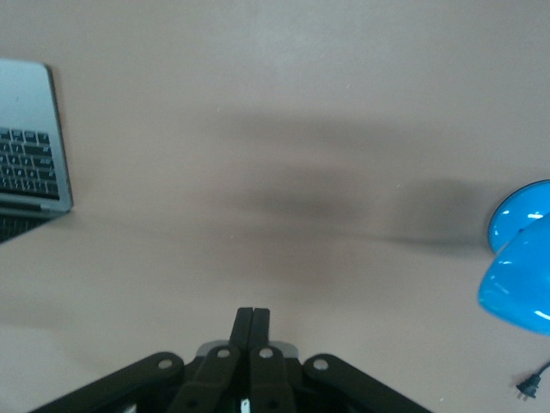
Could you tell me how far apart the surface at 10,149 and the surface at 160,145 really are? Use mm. 223mm
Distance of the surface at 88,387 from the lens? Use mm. 99mm
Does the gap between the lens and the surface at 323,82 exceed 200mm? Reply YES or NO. YES
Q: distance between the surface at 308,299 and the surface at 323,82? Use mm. 340mm
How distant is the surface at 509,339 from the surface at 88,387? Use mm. 661mm
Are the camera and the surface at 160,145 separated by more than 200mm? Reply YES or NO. YES
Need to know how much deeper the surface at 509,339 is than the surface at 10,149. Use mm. 76mm
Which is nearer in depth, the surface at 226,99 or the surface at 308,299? The surface at 226,99
